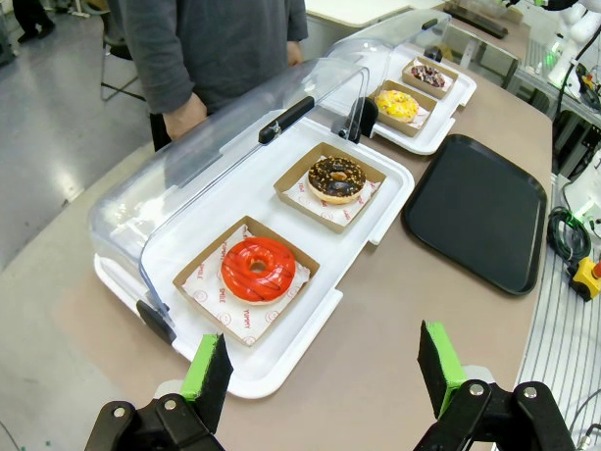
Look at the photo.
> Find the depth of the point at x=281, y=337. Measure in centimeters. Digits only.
41.8
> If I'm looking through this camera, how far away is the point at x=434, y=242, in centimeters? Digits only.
54.3
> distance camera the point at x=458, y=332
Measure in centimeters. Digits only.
45.2
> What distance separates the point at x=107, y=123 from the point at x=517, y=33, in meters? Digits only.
2.682
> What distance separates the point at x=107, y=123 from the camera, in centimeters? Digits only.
198.1
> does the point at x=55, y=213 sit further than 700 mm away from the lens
yes
